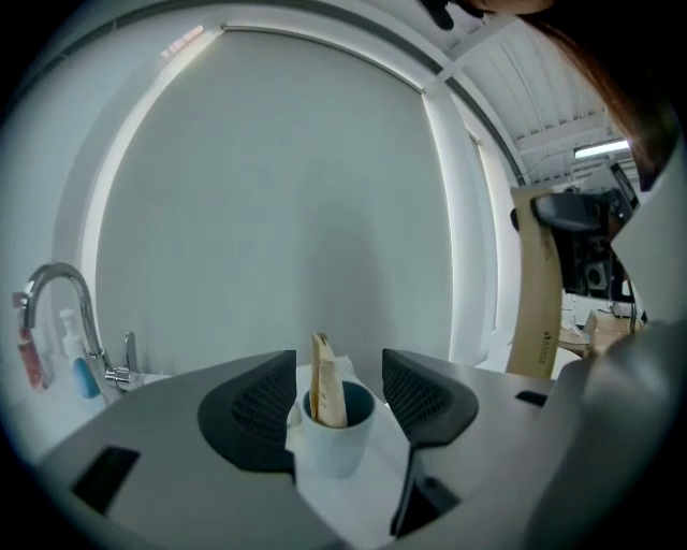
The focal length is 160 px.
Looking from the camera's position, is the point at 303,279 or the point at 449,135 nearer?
the point at 303,279

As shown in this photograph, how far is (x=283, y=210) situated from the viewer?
0.461m

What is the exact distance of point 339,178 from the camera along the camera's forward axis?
0.547 m

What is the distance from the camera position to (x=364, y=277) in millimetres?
578

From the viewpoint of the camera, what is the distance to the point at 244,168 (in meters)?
0.406

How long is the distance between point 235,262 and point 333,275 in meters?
0.295

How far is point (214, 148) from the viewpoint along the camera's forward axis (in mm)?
358

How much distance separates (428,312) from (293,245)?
2.265ft

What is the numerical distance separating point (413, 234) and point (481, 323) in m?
0.637

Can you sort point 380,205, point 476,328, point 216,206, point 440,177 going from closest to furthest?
point 216,206 < point 380,205 < point 476,328 < point 440,177

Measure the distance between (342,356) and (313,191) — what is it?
0.568 m

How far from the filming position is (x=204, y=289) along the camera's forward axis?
35.9cm

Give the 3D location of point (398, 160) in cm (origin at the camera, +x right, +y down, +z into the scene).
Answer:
(26.6, -54.7, 68.9)

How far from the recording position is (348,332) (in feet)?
1.777

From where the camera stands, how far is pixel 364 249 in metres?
0.583

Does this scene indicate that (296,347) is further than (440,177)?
No

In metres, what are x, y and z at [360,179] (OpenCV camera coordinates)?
(0.060, -0.358, 0.585)
